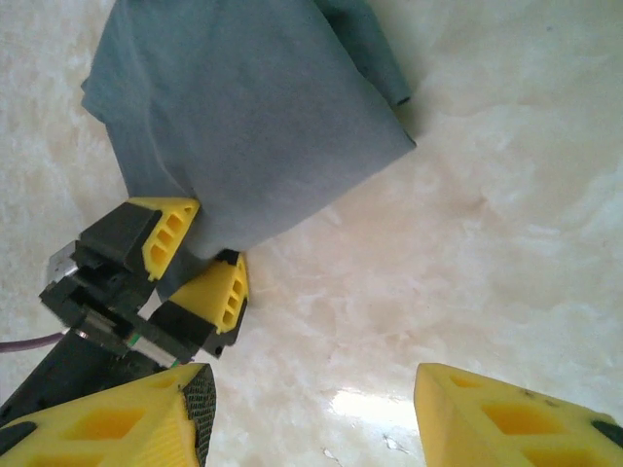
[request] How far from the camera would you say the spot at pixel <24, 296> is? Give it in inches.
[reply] 20.2 inches
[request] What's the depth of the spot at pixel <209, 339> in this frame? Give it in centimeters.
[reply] 24.5 centimeters
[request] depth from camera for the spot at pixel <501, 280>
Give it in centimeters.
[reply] 19.4 centimeters
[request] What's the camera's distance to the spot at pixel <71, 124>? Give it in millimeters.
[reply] 405 millimeters
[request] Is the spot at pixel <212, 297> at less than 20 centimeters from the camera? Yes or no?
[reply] No
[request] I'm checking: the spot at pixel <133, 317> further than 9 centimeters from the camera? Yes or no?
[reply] Yes
